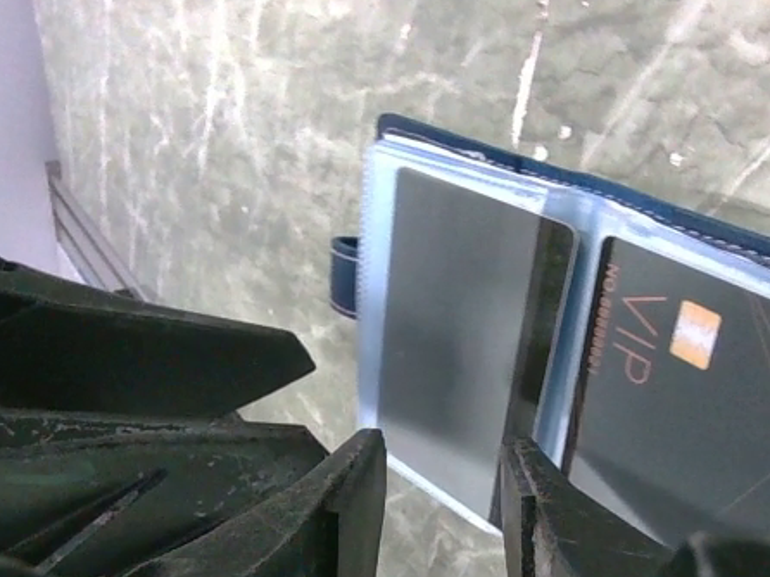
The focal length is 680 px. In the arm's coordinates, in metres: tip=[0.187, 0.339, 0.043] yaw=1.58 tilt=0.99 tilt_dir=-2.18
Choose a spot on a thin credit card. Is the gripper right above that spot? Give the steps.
Thin credit card: pixel (473, 317)
Where the gripper would land: (524, 414)
Error right in the picture ≈ -0.016 m
Error up in the picture ≈ 0.021 m
Picture right, in the arm's axes = (cos(yaw), sin(yaw)) = (cos(1.58), sin(1.58)) = (-0.009, 1.000)
Picture up, in the arm's axes = (-sin(yaw), cos(yaw)) = (-1.000, -0.009)
Move = error right · picture right + error up · picture up = -0.016 · (-0.009, 1.000) + 0.021 · (-1.000, -0.009) = (-0.021, -0.016) m
Target = tip + move = (0.187, 0.339) + (-0.021, -0.016) = (0.166, 0.323) m
Length of the move = √((-0.021)² + (-0.016)²) = 0.026 m
Lined up (within 0.02 m)? 0.026 ≥ 0.02, so no
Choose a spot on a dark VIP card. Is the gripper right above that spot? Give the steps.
Dark VIP card: pixel (710, 384)
Where the gripper would land: (524, 414)
Error right in the picture ≈ 0.045 m
Error up in the picture ≈ 0.023 m
Picture right, in the arm's axes = (cos(yaw), sin(yaw)) = (cos(1.58), sin(1.58)) = (-0.009, 1.000)
Picture up, in the arm's axes = (-sin(yaw), cos(yaw)) = (-1.000, -0.009)
Move = error right · picture right + error up · picture up = 0.045 · (-0.009, 1.000) + 0.023 · (-1.000, -0.009) = (-0.023, 0.045) m
Target = tip + move = (0.187, 0.339) + (-0.023, 0.045) = (0.164, 0.384) m
Length of the move = √((-0.023)² + 0.045²) = 0.051 m
Lined up (within 0.02 m)? 0.051 ≥ 0.02, so no
